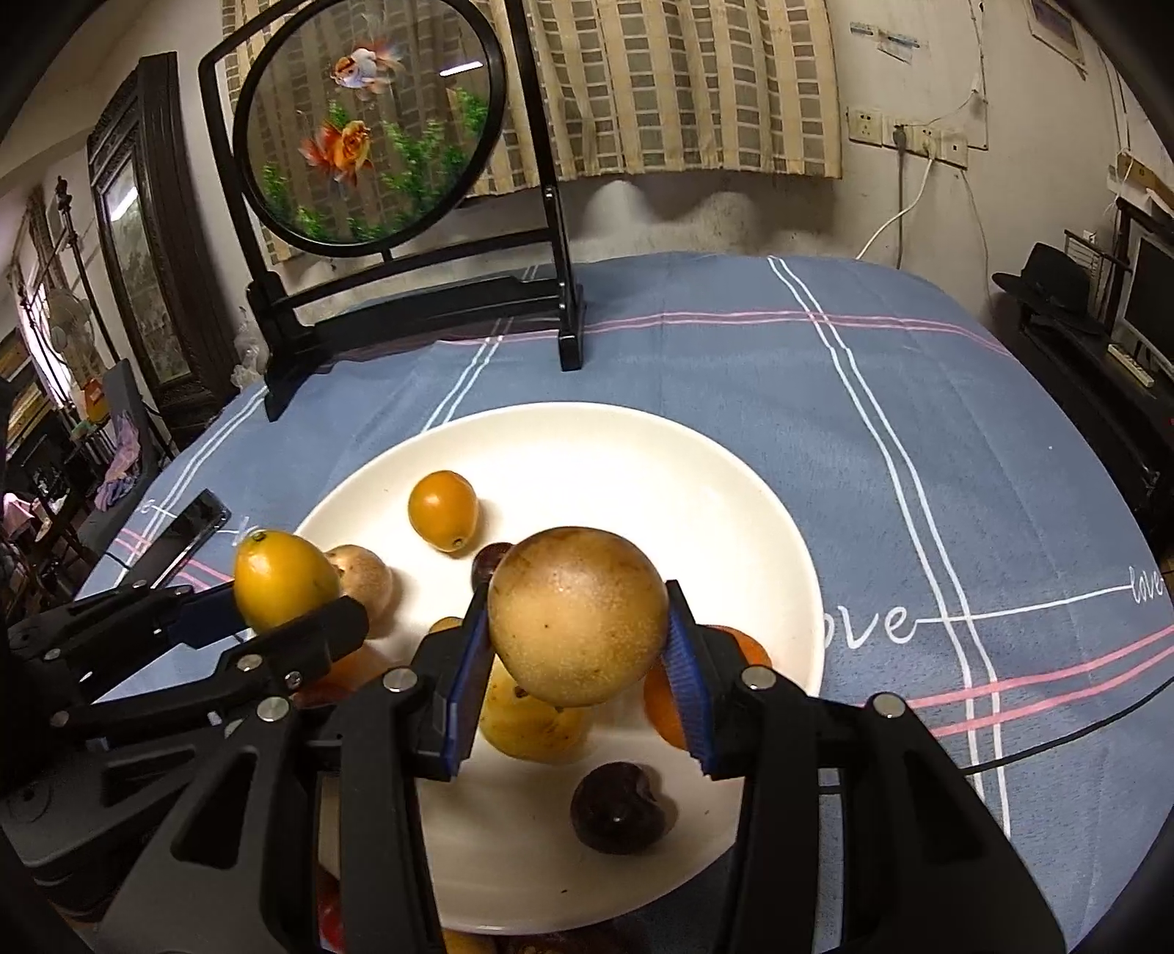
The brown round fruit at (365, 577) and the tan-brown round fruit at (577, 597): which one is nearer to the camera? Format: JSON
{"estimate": "tan-brown round fruit"}
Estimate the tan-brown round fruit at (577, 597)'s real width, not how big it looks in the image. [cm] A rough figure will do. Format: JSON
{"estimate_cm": 4}
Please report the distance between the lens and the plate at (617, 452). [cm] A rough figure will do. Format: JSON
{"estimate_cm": 24}
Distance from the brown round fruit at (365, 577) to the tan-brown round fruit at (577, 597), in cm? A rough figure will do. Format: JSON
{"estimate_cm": 14}
